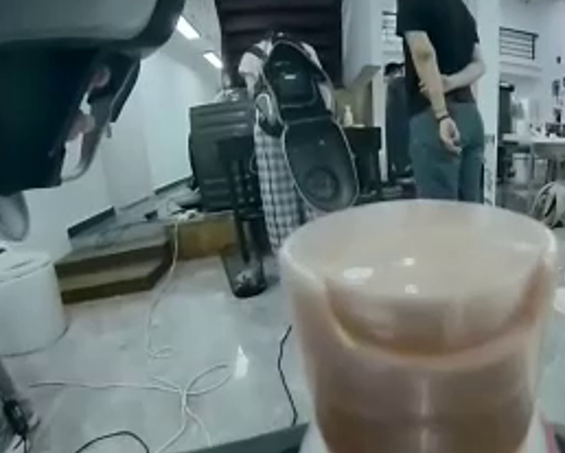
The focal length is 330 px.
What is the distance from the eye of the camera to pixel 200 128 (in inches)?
116.67

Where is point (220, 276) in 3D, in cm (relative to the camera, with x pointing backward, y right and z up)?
(-241.8, -43.5, -33.9)

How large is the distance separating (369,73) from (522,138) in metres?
1.579

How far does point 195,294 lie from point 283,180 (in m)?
0.948

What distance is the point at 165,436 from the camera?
109.4 centimetres

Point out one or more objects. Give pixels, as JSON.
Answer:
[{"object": "bottle", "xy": [421, 436]}]

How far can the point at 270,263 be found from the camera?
2.434 m

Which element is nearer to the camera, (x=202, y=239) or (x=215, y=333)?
(x=215, y=333)

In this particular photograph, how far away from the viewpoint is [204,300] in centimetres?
208.1

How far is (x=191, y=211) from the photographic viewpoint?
3137mm

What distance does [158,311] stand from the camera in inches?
80.62

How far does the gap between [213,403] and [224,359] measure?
0.262 metres

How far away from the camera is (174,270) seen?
8.953ft

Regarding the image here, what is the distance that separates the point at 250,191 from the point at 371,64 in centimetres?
164.3

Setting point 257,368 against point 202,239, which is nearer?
point 257,368

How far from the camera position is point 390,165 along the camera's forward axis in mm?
3058

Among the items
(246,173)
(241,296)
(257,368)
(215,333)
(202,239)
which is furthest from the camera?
(202,239)

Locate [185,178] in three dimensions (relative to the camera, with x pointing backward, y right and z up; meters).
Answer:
(-6.333, -1.745, 0.846)
